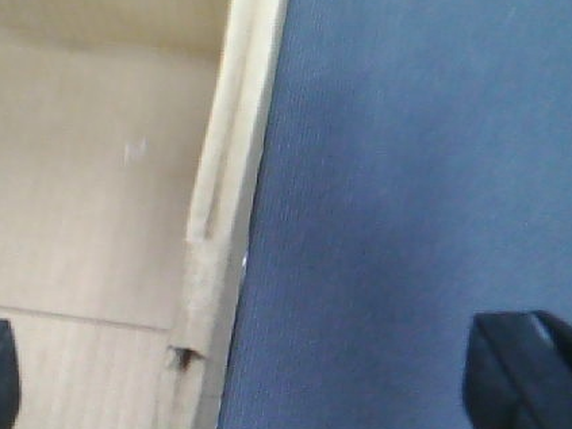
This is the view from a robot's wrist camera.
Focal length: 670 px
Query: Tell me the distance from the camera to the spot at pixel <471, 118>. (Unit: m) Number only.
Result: 0.368
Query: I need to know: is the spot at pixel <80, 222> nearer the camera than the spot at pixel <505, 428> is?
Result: no
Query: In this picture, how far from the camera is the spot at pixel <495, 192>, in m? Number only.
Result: 0.358
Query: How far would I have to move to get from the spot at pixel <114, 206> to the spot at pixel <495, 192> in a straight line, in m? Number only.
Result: 0.195
